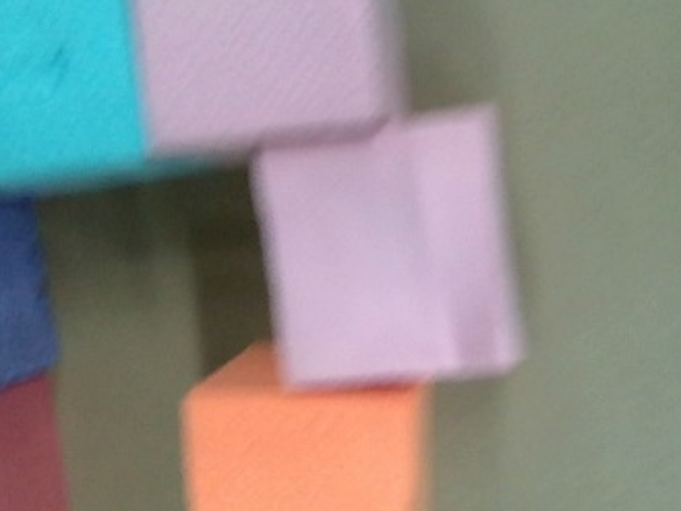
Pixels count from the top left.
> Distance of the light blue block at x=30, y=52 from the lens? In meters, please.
About 0.208 m.
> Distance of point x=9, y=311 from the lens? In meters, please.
About 0.255 m.
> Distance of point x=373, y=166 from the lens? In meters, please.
About 0.196 m.
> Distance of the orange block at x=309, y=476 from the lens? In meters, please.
About 0.197 m.
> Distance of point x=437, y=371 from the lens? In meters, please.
About 0.197 m.
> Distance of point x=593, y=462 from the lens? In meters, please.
About 0.248 m.
